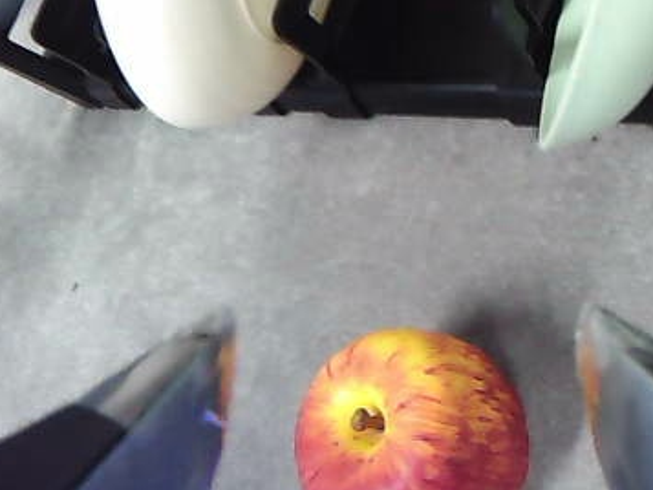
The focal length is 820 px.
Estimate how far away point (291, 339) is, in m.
0.36
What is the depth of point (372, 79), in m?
0.37
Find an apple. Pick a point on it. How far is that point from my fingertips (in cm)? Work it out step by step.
Where the fingertips would meet: pixel (410, 328), depth ~ 13.4 cm
Apple: pixel (406, 437), depth ~ 24.7 cm
Forward = object depth - fingertip depth = 24.7 - 13.4 = 11.3 cm
Right of the fingertips ~ -0.1 cm
Down from the fingertips ~ 5.5 cm
Total distance = sqrt(forward**2 + right**2 + down**2) = sqrt(11.3**2 + (-0.1)**2 + 5.5**2) = 12.6 cm
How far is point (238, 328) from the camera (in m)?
0.38
